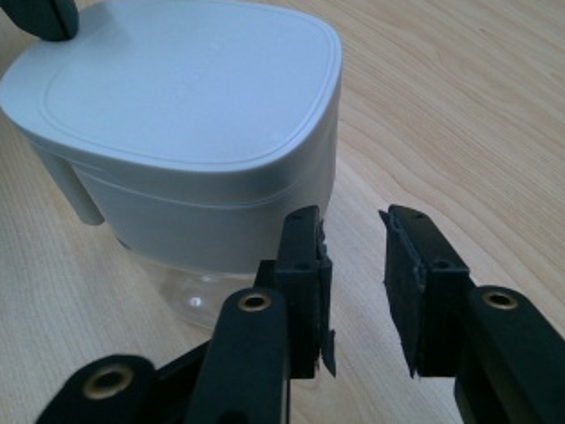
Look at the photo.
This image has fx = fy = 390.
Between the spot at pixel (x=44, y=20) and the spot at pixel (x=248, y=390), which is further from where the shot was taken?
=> The spot at pixel (x=44, y=20)
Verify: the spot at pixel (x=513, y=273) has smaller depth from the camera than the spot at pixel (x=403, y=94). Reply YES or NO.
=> YES
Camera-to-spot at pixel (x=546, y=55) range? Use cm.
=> Around 31.5 centimeters
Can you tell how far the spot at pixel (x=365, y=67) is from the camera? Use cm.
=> Around 30.5 centimeters
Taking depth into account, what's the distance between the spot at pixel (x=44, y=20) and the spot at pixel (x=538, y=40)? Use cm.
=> Around 37.6 centimeters
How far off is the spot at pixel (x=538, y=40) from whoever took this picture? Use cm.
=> Around 32.7 centimeters
